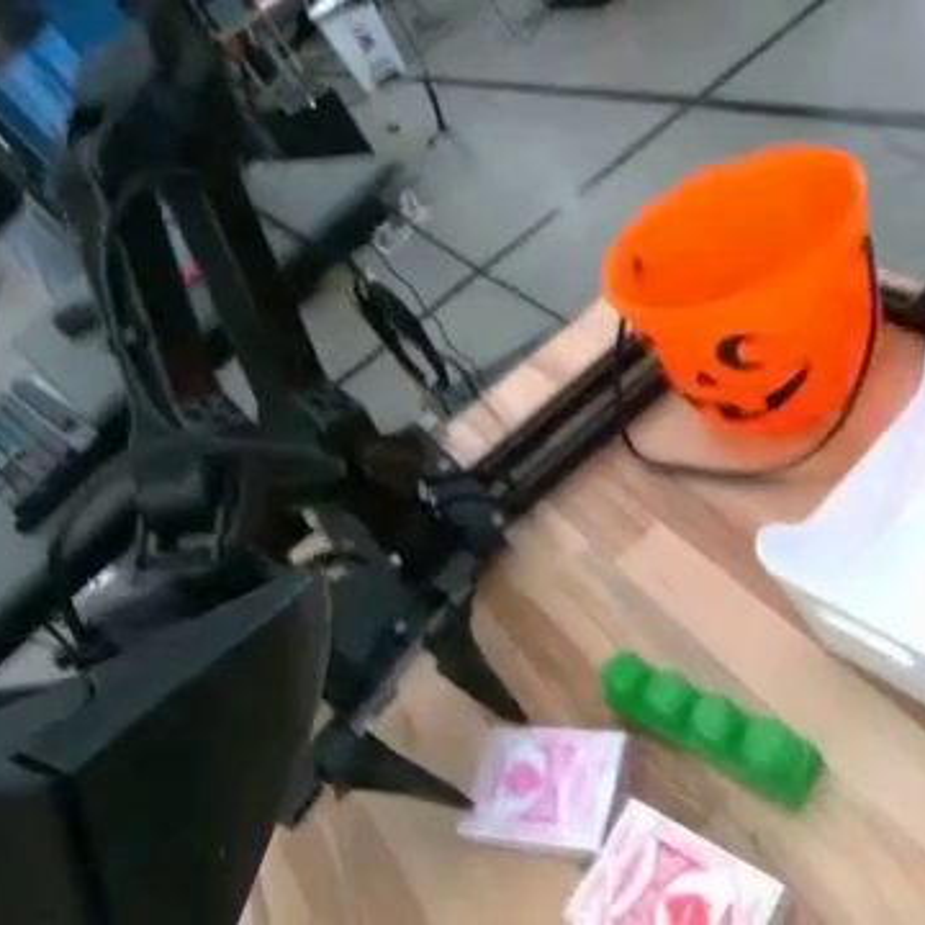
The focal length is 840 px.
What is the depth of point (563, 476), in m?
0.670
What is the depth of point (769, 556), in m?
0.431
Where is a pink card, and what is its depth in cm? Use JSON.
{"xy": [551, 769], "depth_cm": 47.0}
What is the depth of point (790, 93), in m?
2.901
